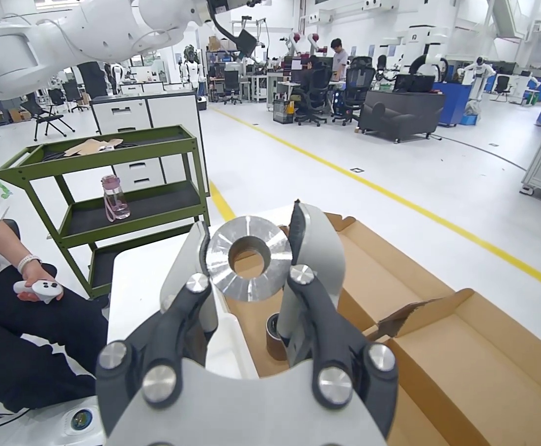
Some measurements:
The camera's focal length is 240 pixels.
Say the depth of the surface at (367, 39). The estimated depth of the surface at (367, 39) from the camera is 17.5 feet.
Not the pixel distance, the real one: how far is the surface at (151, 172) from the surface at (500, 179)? The direct distance between the surface at (151, 172) and the surface at (500, 179) works out to 10.7 feet.
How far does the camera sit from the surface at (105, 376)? In this image, the depth of the surface at (105, 376) is roughly 0.2 feet.
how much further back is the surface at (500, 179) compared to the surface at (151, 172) Subtracting the depth of the surface at (151, 172) from that of the surface at (500, 179) gives 1.3 feet.
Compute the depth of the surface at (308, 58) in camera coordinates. The surface at (308, 58) appears at a camera distance of 12.4 feet.
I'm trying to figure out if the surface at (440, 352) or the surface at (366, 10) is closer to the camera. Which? Between the surface at (440, 352) and the surface at (366, 10), the one that comes first in depth is the surface at (440, 352).
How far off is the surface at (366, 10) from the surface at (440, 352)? Straight-line distance, the surface at (440, 352) to the surface at (366, 10): 23.8 feet.
